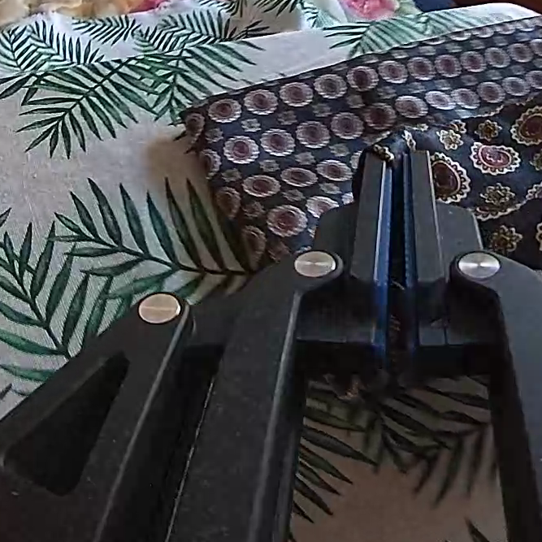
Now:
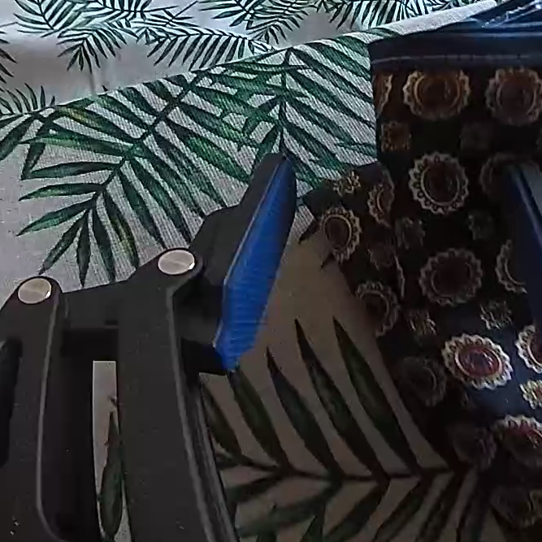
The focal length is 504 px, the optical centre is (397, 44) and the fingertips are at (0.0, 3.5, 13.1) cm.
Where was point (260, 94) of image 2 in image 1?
[163, 69]
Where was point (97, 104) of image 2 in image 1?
[70, 70]
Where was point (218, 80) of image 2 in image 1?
[140, 62]
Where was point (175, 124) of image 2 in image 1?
[113, 82]
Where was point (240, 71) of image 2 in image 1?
[152, 58]
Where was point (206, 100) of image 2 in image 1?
[132, 70]
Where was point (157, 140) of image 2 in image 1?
[102, 89]
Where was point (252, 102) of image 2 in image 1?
[158, 73]
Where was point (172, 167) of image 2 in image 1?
[110, 102]
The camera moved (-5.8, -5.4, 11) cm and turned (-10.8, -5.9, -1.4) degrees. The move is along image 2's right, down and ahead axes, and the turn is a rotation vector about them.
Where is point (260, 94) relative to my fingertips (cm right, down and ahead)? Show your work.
Match in image 1: (163, 69)
Lens distortion: large, but it has little effect on this depth
Without the rotation = (163, 69) rotated by (10.8, 5.9, 1.4) degrees = (222, -31)
Parallax in y = -31 - 94 = -125 px
Pixels from centre = -31 - 44 = -75 px
Depth = (focal length * move down - pixels from centre * move ahead) / parallax = (504 * (-5.4) - (-75) * 11) / (-125) = (-2721.6 - (-825)) / (-125) = -1896.6 / (-125) = 15.2 cm
Right of the camera ≈ -4.3 cm
Down from the camera ≈ 1.6 cm
From the fingertips = (right, down, depth) - fingertips = (-4.3, 1.6, 15.2) - (0.0, 3.5, 13.1) = (-4.3, -1.9, 2.1) cm
If I closed now, would that point be between the fingertips? no
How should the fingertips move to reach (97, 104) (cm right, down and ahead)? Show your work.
Match in image 1: (70, 70)
Lens distortion: large, but it has little effect on this depth
Without the rotation = (70, 70) rotated by (10.8, 5.9, 1.4) degrees = (137, -31)
Parallax in y = -31 - 104 = -135 px
Pixels from centre = -31 - 44 = -75 px
Depth = (focal length * move down - pixels from centre * move ahead) / parallax = (504 * (-5.4) - (-75) * 11) / (-135) = (-2721.6 - (-825)) / (-135) = -1896.6 / (-135) = 14.0 cm
Right of the camera ≈ -9.6 cm
Down from the camera ≈ 1.9 cm
From the fingertips = (right, down, depth) - fingertips = (-9.6, 1.9, 14.0) - (0.0, 3.5, 13.1) = (-9.6, -1.6, 0.9) cm
If I closed now, would that point be between the fingertips? no
